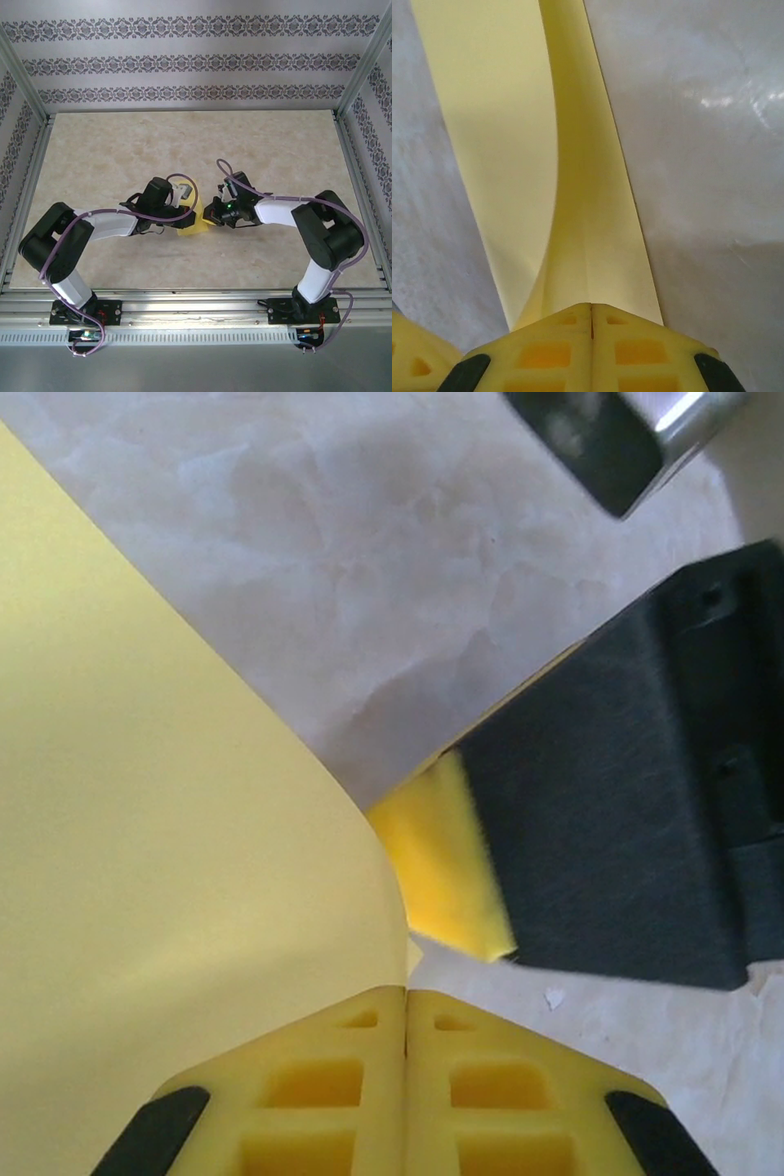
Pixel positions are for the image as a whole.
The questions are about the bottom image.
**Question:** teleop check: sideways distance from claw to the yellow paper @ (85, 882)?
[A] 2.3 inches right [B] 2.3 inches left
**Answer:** B

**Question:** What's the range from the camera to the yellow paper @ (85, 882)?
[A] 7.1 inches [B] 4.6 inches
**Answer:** B

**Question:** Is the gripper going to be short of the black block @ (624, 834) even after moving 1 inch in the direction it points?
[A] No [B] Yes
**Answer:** A

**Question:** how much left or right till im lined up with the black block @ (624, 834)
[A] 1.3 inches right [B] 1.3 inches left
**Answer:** A

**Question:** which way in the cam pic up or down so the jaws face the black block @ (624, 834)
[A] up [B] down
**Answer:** A

